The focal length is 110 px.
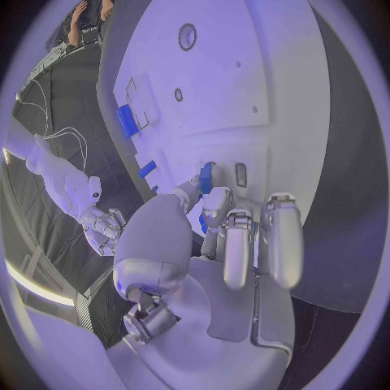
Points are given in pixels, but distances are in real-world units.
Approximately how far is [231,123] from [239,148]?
21 mm

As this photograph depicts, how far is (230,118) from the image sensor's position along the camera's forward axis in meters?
0.086

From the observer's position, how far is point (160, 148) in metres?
0.201

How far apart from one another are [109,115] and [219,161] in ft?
1.761

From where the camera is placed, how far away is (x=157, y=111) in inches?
5.88

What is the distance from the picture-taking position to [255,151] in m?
0.087

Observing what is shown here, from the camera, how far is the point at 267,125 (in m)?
0.068

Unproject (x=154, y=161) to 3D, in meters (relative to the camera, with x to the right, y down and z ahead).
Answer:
(-0.089, -0.061, 0.219)

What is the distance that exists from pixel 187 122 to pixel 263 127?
3.32 inches

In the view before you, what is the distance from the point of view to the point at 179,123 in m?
0.128

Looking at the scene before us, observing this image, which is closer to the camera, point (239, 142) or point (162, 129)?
point (239, 142)

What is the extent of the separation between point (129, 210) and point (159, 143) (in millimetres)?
1162

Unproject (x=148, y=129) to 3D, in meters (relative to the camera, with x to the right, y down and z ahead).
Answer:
(-0.096, -0.108, 0.194)

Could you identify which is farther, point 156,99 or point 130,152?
point 130,152

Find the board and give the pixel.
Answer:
[269, 73]

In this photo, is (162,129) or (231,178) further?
(162,129)

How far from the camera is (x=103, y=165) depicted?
800mm

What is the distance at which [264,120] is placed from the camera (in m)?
0.068
